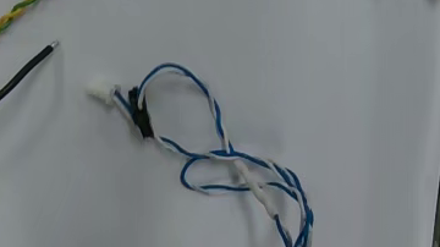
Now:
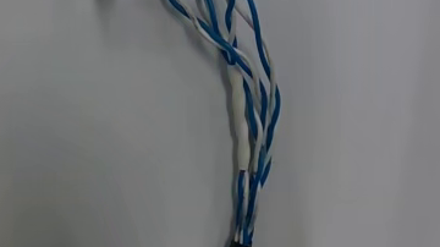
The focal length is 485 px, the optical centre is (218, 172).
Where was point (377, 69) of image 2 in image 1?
[335, 185]
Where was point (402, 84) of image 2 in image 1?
[355, 195]
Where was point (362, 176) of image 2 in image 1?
out of view
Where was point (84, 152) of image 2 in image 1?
out of view
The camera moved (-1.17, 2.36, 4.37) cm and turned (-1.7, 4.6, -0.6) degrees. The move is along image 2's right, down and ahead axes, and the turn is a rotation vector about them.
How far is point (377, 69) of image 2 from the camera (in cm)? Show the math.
Match in image 1: (335, 185)
Lens distortion: small
Corrected for the turn = (335, 185) rotated by (1.7, -4.6, 0.6) degrees = (294, 172)
Disparity in y = 172 - 69 = 103 px
Pixels from centre = 172 - 172 = 0 px
Depth = (focal length * move down - pixels from centre * move ahead) / disparity = (485 * 2.36 - 0 * 4.37) / 103 = (1144.6 - 0) / 103 = 1144.6 / 103 = 11.1 cm
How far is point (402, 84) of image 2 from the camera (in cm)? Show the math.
Match in image 1: (355, 195)
Lens distortion: small
Corrected for the turn = (355, 195) rotated by (1.7, -4.6, 0.6) degrees = (314, 181)
Disparity in y = 181 - 84 = 97 px
Pixels from centre = 181 - 172 = 9 px
Depth = (focal length * move down - pixels from centre * move ahead) / disparity = (485 * 2.36 - 9 * 4.37) / 97 = (1144.6 - 39.33) / 97 = 1105.27 / 97 = 11.4 cm
